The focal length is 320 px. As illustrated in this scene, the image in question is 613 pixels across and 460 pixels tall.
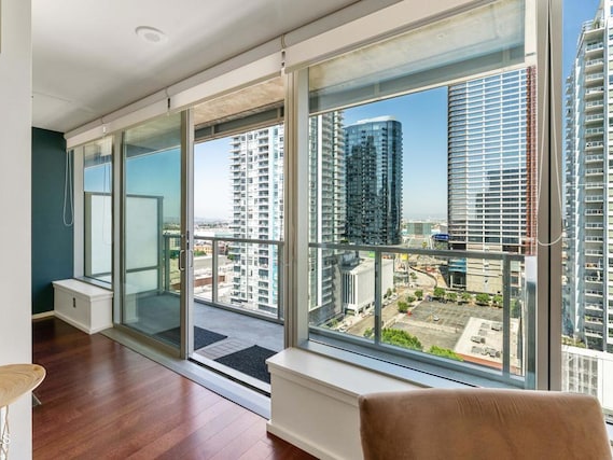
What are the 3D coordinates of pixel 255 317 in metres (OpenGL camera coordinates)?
(-0.66, -1.14, -4.11)

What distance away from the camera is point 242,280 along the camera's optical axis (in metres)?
4.34

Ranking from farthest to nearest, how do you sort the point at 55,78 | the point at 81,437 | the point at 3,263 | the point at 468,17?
the point at 55,78
the point at 81,437
the point at 468,17
the point at 3,263

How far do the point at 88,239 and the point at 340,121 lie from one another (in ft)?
12.9

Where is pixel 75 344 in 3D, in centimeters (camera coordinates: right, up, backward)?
(-231, -115, -319)

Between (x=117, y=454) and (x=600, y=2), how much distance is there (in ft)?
10.0

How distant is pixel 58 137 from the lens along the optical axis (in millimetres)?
4159

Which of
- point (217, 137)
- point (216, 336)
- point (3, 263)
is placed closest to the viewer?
point (3, 263)

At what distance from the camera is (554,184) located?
51.8 inches

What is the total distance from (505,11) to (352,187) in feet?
3.68

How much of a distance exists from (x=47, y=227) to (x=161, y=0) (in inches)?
142

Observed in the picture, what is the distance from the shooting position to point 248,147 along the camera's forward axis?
169 inches

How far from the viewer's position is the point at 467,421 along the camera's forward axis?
34.8 inches

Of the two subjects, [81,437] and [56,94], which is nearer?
[81,437]

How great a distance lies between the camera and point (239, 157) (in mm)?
4384

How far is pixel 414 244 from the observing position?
1794mm

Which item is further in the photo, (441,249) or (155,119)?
(155,119)

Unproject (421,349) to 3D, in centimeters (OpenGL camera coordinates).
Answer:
(66, -68, -179)

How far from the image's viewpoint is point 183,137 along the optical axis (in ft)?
9.25

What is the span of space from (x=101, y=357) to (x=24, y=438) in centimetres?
180

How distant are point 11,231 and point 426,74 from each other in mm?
2046

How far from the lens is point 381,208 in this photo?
190 centimetres

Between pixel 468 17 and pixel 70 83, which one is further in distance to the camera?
pixel 70 83
